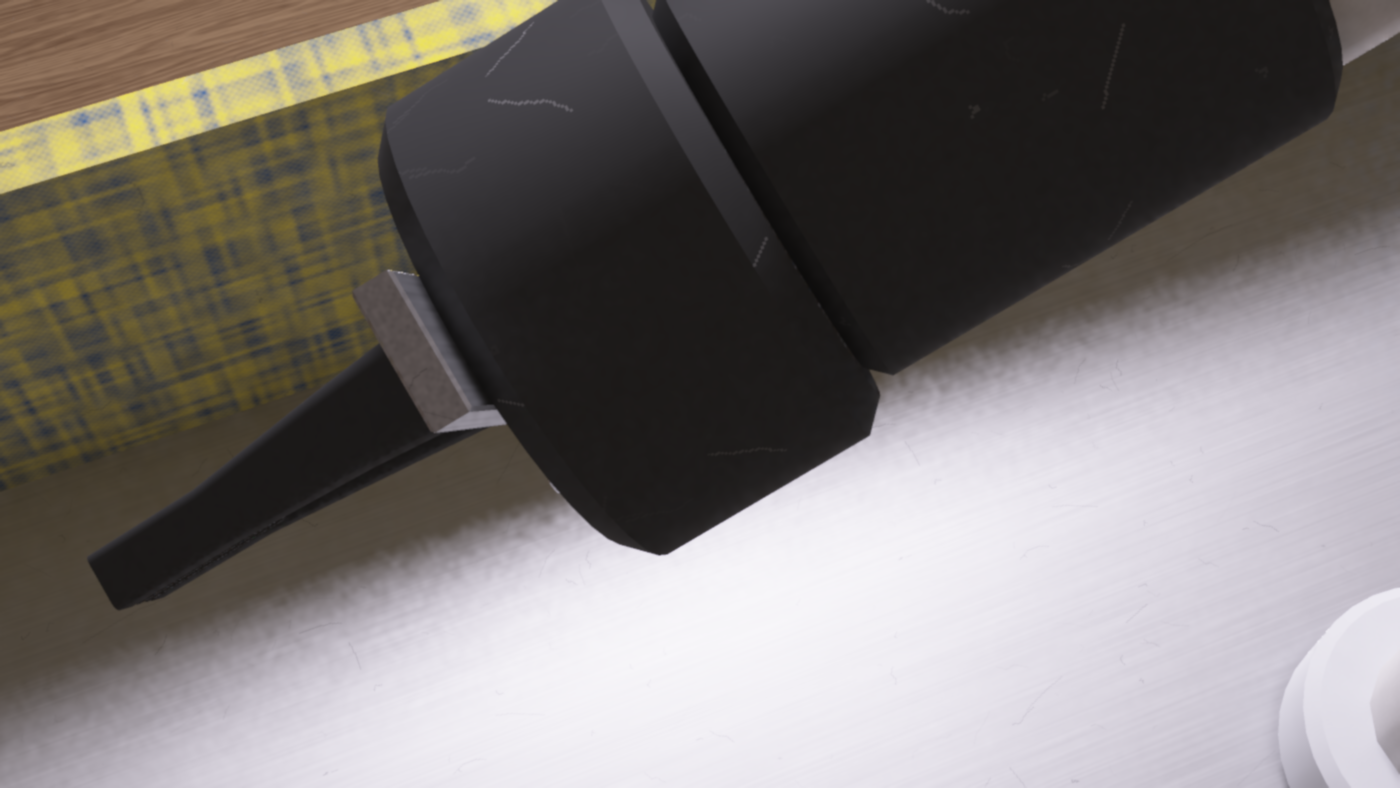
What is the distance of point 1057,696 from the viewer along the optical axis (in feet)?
2.065

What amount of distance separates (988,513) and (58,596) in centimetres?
30.9

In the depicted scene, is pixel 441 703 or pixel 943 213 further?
pixel 441 703

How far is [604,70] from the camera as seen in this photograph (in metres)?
0.248

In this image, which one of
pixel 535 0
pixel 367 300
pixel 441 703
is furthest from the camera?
pixel 441 703

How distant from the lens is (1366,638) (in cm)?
60.4

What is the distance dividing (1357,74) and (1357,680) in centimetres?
26.4

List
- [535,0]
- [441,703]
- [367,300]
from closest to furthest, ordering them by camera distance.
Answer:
[367,300]
[535,0]
[441,703]

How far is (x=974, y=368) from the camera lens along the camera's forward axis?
2.247 ft

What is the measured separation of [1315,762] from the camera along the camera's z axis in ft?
1.933

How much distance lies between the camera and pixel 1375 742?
0.588 m

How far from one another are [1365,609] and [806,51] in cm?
42.6

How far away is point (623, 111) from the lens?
244 millimetres

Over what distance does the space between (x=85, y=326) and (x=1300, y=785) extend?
1.310ft

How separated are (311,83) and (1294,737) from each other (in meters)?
0.356

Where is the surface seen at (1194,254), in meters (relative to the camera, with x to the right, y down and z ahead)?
(0.180, -0.051, 0.709)

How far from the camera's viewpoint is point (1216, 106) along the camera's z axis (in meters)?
0.249

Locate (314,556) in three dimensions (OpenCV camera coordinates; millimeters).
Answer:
(-128, 54, 646)

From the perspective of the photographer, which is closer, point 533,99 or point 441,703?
point 533,99

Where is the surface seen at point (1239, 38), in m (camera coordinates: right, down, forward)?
(0.067, -0.044, 0.244)

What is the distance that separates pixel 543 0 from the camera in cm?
56.1

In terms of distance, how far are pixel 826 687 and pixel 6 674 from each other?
263 millimetres
